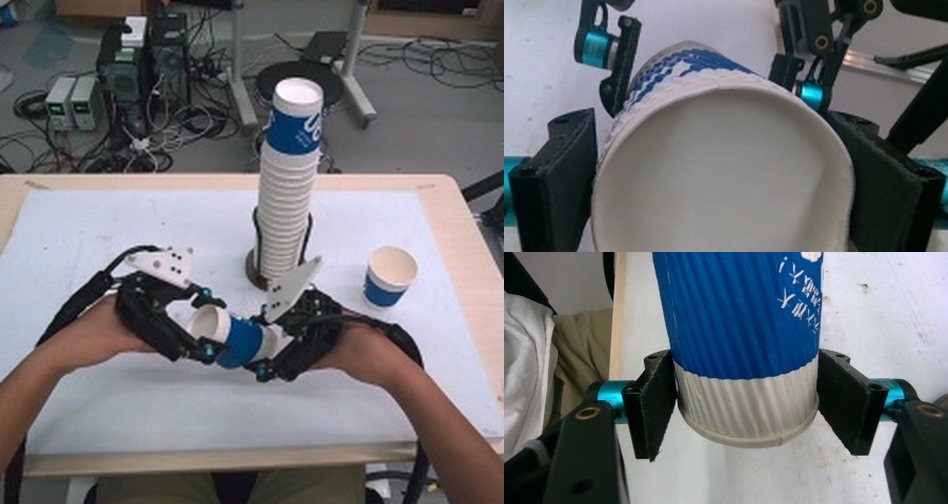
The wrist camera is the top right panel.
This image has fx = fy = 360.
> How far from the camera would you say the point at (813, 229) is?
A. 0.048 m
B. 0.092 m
B. 0.092 m
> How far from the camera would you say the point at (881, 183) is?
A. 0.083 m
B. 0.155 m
A. 0.083 m
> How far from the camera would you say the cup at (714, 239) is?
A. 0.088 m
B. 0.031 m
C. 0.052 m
A. 0.088 m
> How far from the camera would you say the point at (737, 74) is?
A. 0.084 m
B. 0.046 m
A. 0.084 m
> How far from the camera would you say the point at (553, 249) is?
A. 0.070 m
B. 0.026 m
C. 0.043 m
A. 0.070 m
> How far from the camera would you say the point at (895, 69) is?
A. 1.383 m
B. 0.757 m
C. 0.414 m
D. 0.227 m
A. 1.383 m
